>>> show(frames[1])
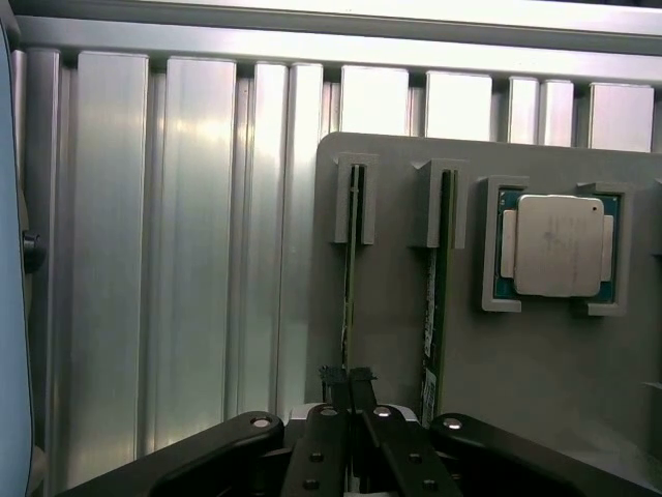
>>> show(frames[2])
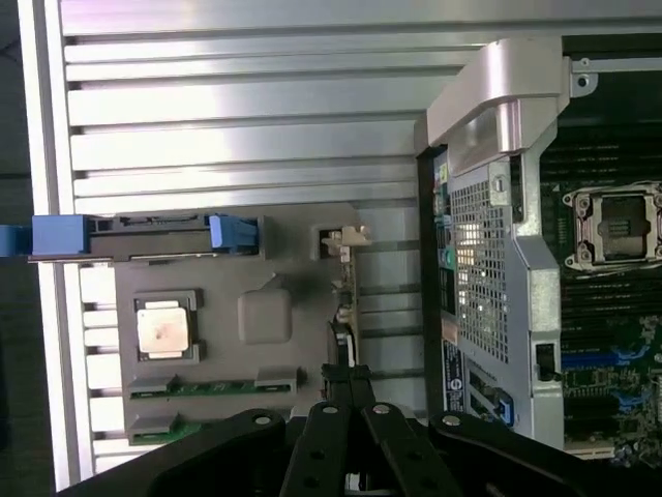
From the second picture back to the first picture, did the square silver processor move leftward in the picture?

No

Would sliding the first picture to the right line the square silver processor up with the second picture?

No

